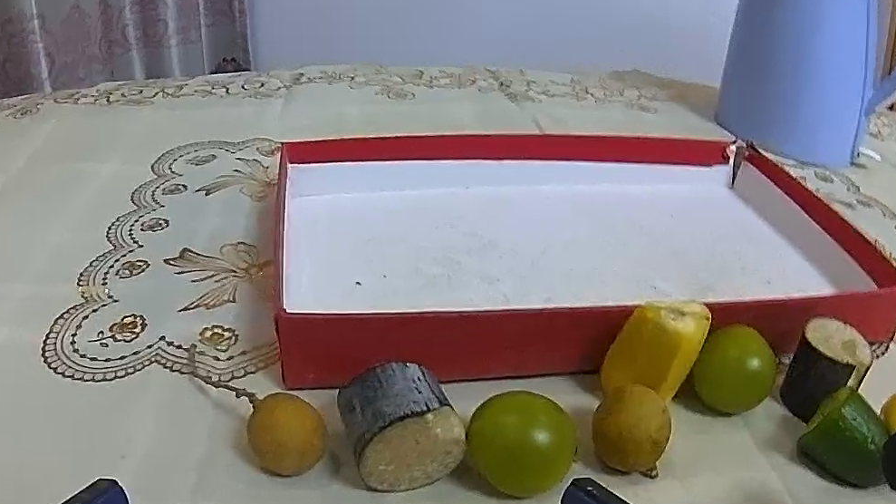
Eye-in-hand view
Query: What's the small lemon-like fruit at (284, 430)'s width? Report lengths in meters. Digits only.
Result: 0.025
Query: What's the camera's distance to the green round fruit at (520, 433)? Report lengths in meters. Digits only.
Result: 0.200
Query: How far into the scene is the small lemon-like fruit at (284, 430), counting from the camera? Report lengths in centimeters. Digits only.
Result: 21.1
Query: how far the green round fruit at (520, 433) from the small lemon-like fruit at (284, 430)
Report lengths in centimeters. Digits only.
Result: 7.3
